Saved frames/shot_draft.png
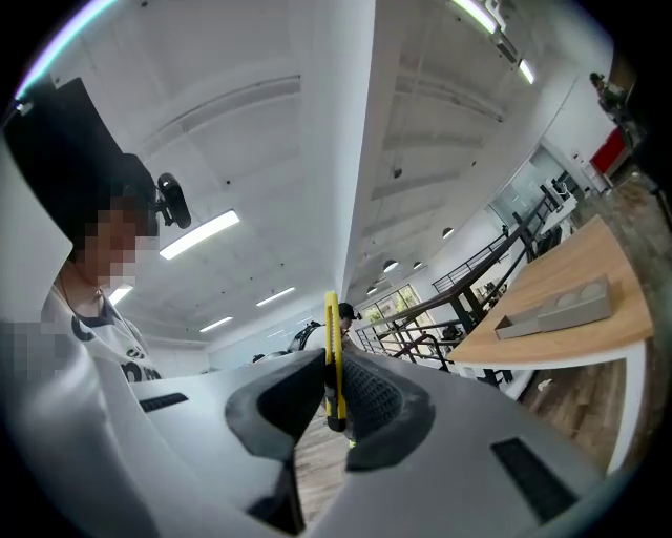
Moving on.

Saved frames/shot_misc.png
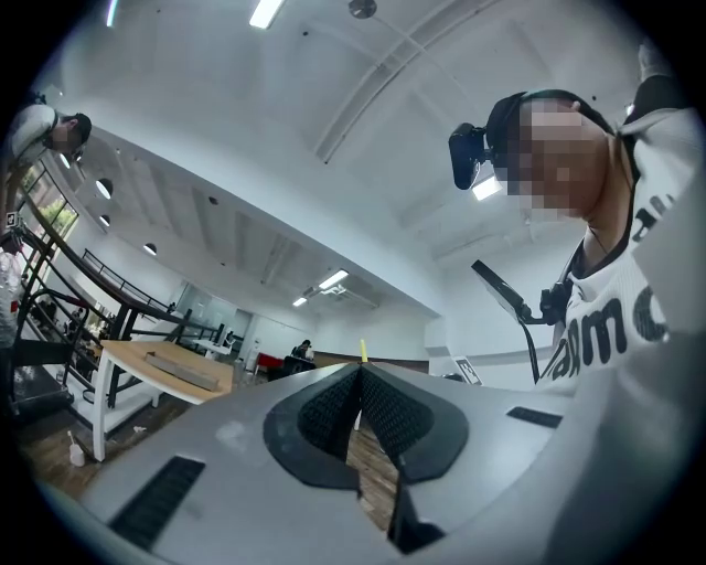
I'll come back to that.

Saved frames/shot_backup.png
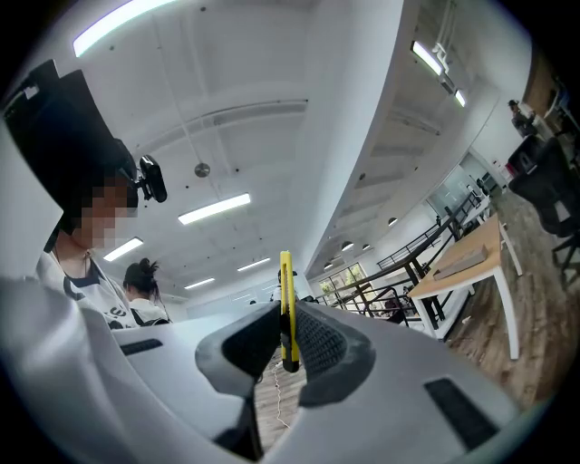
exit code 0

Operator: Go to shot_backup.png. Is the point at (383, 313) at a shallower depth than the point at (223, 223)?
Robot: no
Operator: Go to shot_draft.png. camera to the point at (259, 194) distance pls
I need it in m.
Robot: 2.49 m or so.
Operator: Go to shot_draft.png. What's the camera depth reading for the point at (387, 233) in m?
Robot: I'd say 5.73 m.
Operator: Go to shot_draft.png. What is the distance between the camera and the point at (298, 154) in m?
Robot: 2.17 m from the camera.
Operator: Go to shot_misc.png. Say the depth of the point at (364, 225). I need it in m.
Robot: The depth is 2.11 m.
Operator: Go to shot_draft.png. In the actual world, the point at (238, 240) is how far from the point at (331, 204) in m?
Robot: Roughly 2.24 m.
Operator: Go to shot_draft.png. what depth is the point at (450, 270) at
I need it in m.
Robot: 7.28 m from the camera.
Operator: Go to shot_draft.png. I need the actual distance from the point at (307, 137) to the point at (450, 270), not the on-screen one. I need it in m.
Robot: I'd say 8.64 m.
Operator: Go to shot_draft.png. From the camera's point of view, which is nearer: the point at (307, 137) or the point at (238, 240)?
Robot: The point at (307, 137).
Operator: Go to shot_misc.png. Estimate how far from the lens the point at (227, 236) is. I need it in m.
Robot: It's roughly 4.31 m from the lens.
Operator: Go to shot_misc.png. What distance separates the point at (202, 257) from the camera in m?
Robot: Close to 5.27 m.
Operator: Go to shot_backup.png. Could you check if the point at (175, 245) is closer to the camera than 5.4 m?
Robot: yes
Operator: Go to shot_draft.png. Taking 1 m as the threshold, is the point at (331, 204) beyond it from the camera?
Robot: yes
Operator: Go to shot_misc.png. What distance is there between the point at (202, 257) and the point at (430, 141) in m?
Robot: Just about 8.04 m.
